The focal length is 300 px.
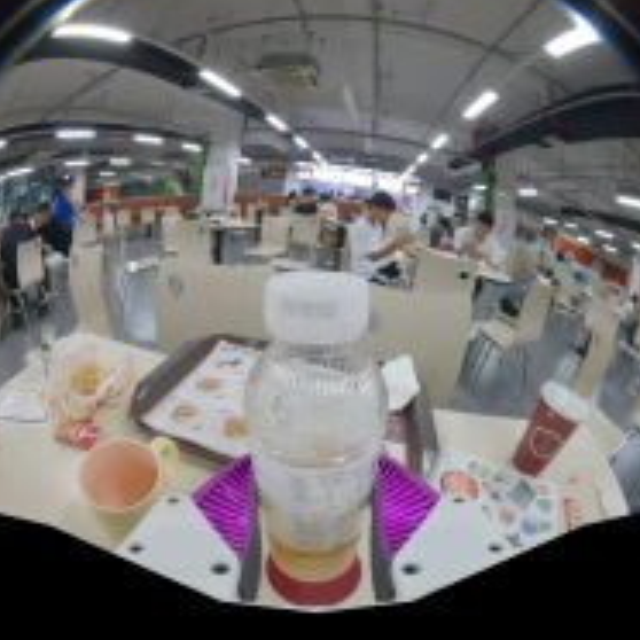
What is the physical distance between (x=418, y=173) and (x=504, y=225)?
105.08 inches

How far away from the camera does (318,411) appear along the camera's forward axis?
0.090 m

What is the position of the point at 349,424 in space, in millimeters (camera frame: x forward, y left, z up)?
(92, -9, -33)

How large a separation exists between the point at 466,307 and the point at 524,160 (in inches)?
281.18

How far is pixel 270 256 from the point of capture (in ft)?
10.344

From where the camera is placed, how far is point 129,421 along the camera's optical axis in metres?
0.348

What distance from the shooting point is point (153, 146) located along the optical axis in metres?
6.094

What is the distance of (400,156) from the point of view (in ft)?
22.844

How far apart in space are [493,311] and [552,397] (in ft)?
7.615

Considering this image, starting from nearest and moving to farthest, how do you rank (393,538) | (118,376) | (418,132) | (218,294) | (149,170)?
(393,538)
(118,376)
(218,294)
(418,132)
(149,170)

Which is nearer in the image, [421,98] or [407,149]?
[421,98]

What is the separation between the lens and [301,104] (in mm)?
5091

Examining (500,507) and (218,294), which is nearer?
(500,507)

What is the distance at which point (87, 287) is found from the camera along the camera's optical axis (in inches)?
39.57

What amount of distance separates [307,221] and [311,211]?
3.071ft

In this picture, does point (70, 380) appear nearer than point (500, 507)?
No

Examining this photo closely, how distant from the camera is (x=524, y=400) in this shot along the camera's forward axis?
6.614ft

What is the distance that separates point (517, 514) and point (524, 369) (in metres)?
2.409

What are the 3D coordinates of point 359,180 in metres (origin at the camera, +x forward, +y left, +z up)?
(7.369, -1.052, 3.726)

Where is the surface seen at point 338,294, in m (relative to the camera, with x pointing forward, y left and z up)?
(0.085, -0.005, 0.007)

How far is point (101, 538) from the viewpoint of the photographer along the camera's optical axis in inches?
6.81

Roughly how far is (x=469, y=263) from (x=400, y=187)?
6.753 meters

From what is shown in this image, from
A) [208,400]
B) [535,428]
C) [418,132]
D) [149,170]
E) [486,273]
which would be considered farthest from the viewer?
[149,170]
